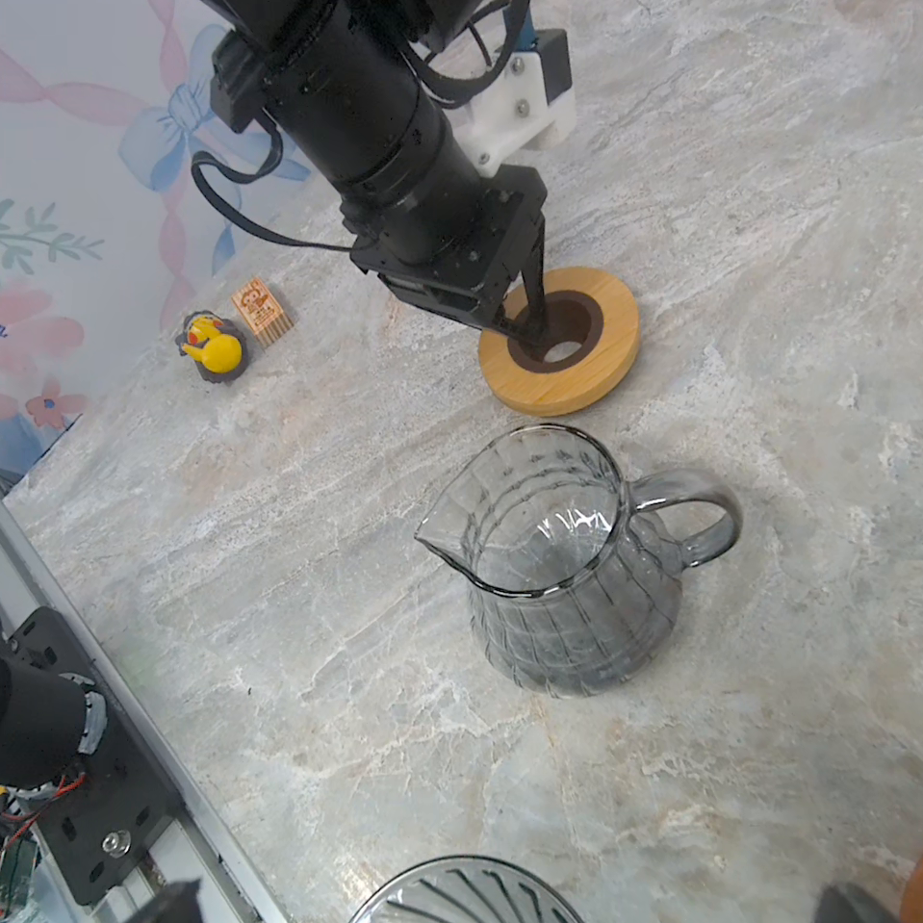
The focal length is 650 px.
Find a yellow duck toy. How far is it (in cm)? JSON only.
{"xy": [217, 351], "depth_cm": 49.2}
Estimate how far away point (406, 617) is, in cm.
37.4
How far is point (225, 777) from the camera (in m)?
0.366
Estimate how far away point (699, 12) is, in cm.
53.0
